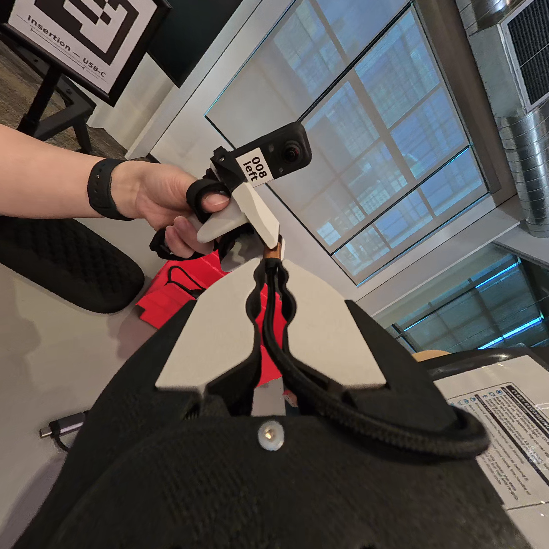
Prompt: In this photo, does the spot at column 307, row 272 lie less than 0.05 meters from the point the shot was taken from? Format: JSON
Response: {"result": false}

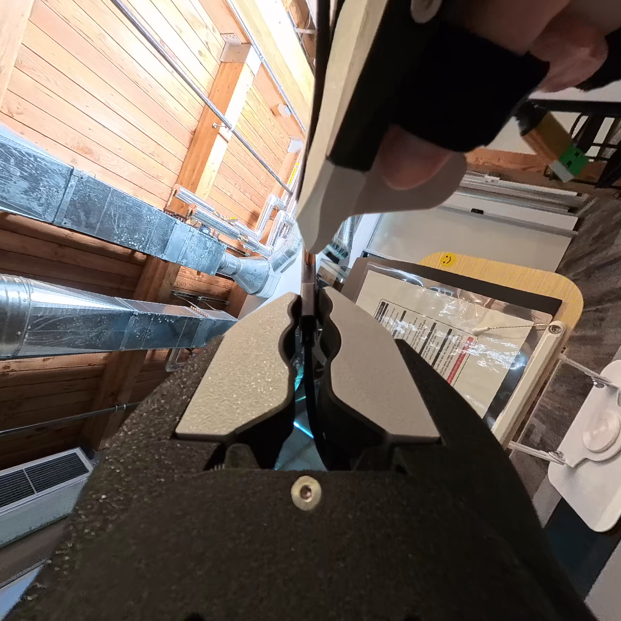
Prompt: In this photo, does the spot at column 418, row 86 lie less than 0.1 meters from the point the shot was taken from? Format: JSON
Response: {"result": true}

